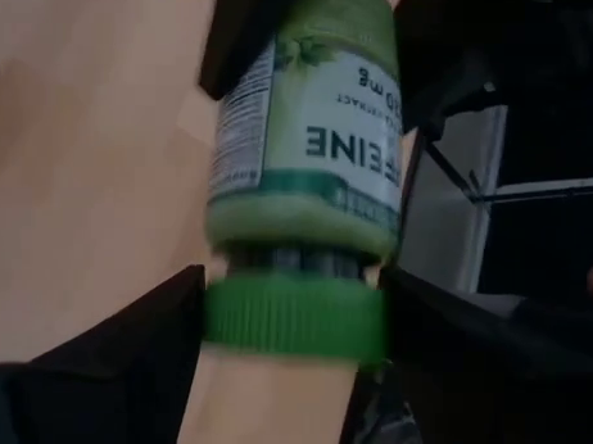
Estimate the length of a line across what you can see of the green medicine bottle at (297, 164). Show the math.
Real size ≈ 4.6 cm
Edges: (215, 157), (399, 174)
Size in the image = √((399 - 215)² + (174 - 157)²) = 185 px
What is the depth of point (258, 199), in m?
0.093
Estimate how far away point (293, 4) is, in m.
0.106
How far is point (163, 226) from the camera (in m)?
0.261
